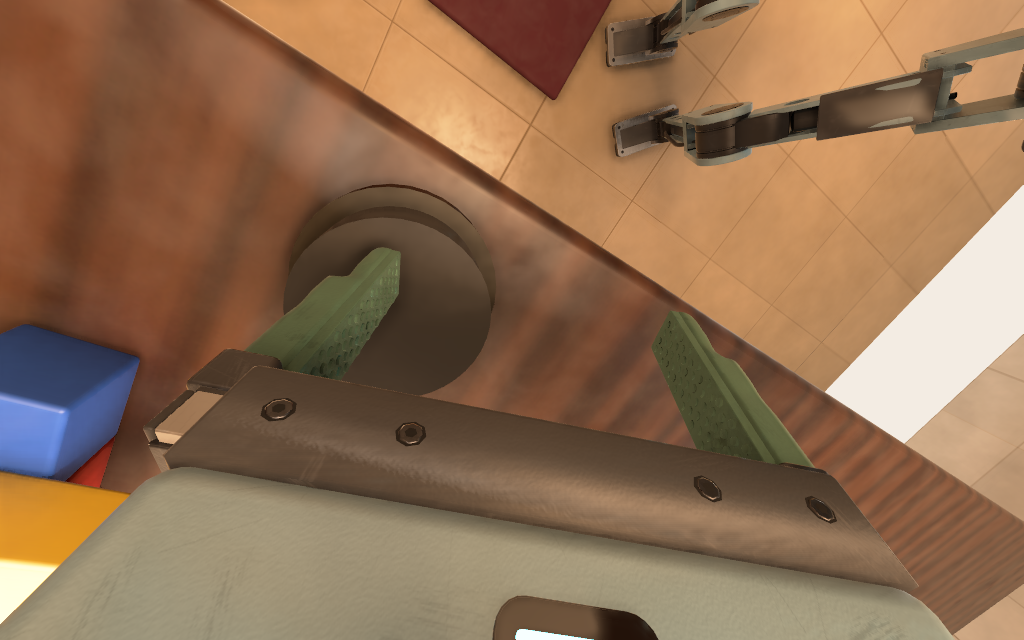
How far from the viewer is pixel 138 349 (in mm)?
204

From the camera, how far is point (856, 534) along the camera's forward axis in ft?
0.198

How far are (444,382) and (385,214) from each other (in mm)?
87

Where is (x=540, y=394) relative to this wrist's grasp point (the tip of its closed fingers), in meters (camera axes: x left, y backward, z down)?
(-0.013, -0.126, 0.064)

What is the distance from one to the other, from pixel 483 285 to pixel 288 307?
0.086m

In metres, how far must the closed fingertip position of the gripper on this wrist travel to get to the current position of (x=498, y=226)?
0.084

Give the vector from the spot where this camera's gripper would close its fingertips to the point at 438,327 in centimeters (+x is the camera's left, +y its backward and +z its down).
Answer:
(4.5, -2.5, 1.1)

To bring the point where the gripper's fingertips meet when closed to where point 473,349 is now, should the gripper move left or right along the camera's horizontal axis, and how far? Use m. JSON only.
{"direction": "left", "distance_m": 0.028}

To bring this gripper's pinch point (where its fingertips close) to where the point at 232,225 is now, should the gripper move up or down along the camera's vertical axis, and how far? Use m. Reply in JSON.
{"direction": "up", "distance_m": 0.041}

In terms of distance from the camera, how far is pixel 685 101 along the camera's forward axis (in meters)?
1.073

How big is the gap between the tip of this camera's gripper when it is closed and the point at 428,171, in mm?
102

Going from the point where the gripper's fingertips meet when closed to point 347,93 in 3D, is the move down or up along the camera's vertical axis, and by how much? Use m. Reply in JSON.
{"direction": "up", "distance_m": 0.103}

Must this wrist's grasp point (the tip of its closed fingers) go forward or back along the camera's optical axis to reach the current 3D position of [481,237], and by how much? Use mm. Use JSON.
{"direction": "forward", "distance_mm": 49}

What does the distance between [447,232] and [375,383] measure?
83 millimetres

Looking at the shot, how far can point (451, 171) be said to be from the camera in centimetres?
20.1

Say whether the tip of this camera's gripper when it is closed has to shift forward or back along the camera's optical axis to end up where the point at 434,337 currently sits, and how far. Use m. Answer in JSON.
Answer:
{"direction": "forward", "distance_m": 0.027}

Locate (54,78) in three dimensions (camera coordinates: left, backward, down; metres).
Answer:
(0.192, -0.153, -0.102)

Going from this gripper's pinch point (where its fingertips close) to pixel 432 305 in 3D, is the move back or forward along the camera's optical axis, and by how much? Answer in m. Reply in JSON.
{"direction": "forward", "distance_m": 0.020}

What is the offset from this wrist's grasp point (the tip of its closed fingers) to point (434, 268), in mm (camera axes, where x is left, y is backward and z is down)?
(44, -13, -16)

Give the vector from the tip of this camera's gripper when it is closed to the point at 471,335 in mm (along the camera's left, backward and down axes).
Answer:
(29, -31, 15)
